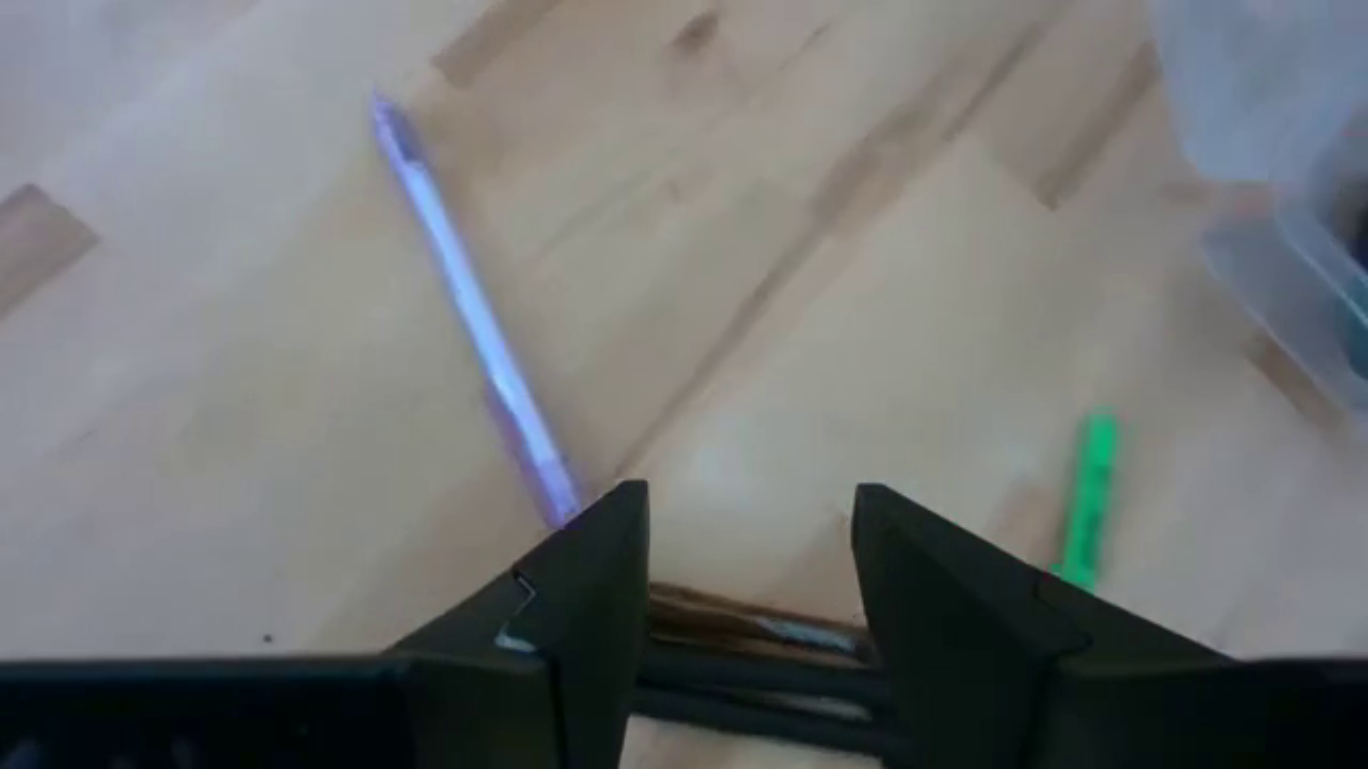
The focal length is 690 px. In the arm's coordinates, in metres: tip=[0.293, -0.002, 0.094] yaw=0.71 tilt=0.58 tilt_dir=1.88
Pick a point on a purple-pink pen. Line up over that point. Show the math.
Purple-pink pen: at (473, 321)
Where the gripper would land: (647, 516)
Error right in the picture ≈ -0.050 m
Error up in the picture ≈ 0.054 m
Picture right, in the arm's axes = (cos(yaw), sin(yaw)) = (cos(0.71), sin(0.71)) = (0.758, 0.652)
Picture up, in the arm's axes = (-sin(yaw), cos(yaw)) = (-0.652, 0.758)
Move = error right × picture right + error up × picture up = -0.050 × (0.758, 0.652) + 0.054 × (-0.652, 0.758) = (-0.073, 0.008) m
Target = tip + move = (0.293, -0.002) + (-0.073, 0.008) = (0.220, 0.006) m
Length of the move = √((-0.073)² + 0.008²) = 0.073 m
Already lined up (within 0.02 m)? 0.073 ≥ 0.02, so no
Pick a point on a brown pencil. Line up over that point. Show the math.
Brown pencil: at (738, 622)
Where the gripper would land: (647, 516)
Error right in the picture ≈ 0.026 m
Error up in the picture ≈ -0.030 m
Picture right, in the arm's axes = (cos(yaw), sin(yaw)) = (cos(0.71), sin(0.71)) = (0.758, 0.652)
Picture up, in the arm's axes = (-sin(yaw), cos(yaw)) = (-0.652, 0.758)
Move = error right × picture right + error up × picture up = 0.026 × (0.758, 0.652) + (-0.030) × (-0.652, 0.758) = (0.039, -0.006) m
Target = tip + move = (0.293, -0.002) + (0.039, -0.006) = (0.332, -0.008) m
Length of the move = √(0.039² + (-0.006)²) = 0.039 m
Already lined up (within 0.02 m)? 0.039 ≥ 0.02, so no
